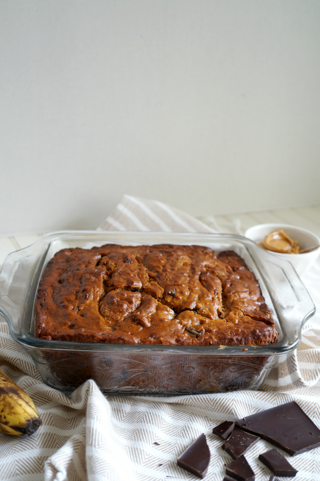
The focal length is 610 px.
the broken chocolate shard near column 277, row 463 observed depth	45 centimeters
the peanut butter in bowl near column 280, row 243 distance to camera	69 centimeters
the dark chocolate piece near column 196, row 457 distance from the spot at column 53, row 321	15 centimeters
